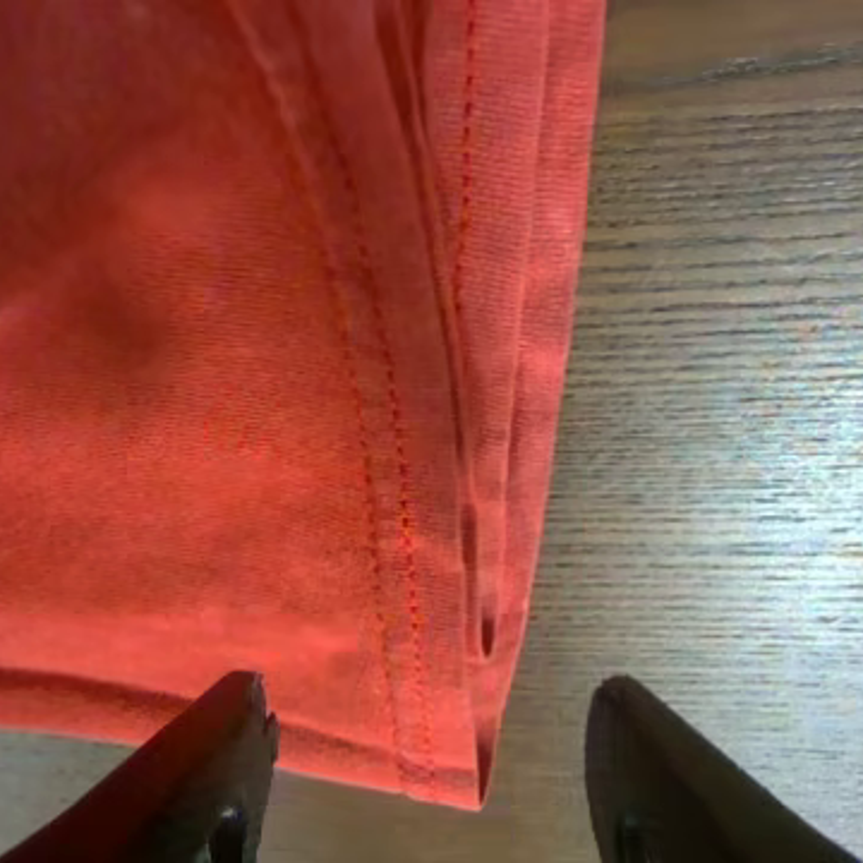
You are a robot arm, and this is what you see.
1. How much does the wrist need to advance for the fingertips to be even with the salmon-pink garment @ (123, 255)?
3.2 centimeters
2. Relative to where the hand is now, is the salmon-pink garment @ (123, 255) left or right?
left
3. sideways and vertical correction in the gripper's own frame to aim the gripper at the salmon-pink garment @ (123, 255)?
left by 4.0 centimeters / up by 4.9 centimeters
